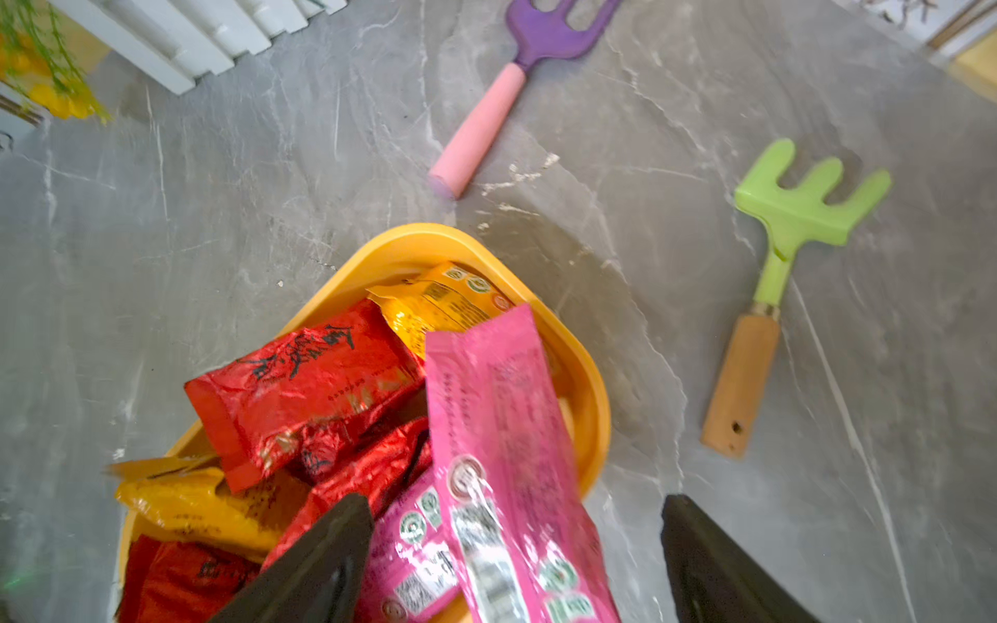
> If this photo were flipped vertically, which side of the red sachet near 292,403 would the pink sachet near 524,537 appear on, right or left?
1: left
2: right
2
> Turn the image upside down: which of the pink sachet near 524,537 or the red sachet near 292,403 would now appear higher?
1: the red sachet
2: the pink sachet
2
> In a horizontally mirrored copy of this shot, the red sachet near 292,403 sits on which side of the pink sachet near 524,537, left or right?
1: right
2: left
1
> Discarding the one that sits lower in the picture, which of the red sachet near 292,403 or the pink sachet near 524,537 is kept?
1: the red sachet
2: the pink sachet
1
